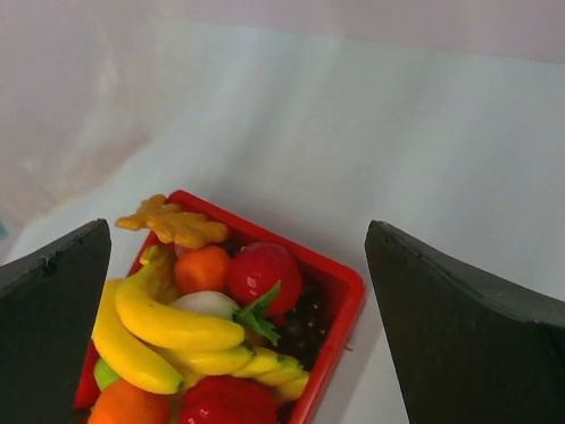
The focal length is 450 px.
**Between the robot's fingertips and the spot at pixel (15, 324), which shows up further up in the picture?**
the robot's fingertips

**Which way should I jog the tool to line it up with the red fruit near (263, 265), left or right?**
right

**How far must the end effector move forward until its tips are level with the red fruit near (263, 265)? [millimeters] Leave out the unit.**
131

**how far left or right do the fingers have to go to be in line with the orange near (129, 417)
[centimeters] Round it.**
left by 9

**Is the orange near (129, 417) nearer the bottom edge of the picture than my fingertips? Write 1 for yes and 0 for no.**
1

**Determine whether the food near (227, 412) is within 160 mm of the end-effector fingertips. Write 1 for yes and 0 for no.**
0

